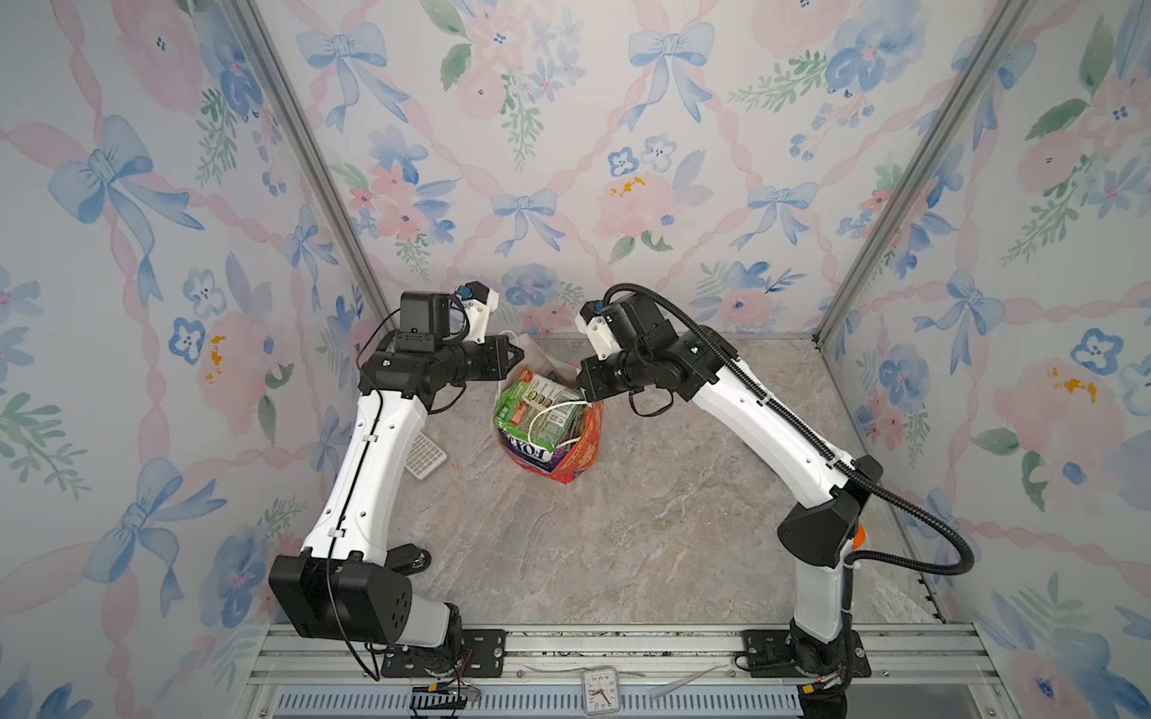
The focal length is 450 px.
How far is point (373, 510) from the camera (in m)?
0.431
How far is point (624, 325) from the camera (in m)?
0.576
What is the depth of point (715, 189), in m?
0.960
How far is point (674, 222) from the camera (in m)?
1.018
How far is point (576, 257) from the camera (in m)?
1.080
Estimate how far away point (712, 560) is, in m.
0.860
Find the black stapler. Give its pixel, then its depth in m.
(408, 559), 0.806 m
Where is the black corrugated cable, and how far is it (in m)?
(729, 346), 0.535 m
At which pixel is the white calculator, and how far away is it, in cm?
(425, 456), 98.2 cm
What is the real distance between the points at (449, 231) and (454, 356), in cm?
53.6
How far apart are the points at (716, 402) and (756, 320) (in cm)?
81.8
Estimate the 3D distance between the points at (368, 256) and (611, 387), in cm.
75.6
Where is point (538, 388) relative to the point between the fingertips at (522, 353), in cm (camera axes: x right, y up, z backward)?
2.3, -6.0, -3.6
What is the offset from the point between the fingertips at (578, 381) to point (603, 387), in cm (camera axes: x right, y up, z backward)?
3.8, -0.9, 9.5
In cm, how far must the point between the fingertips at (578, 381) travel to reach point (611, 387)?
10.7
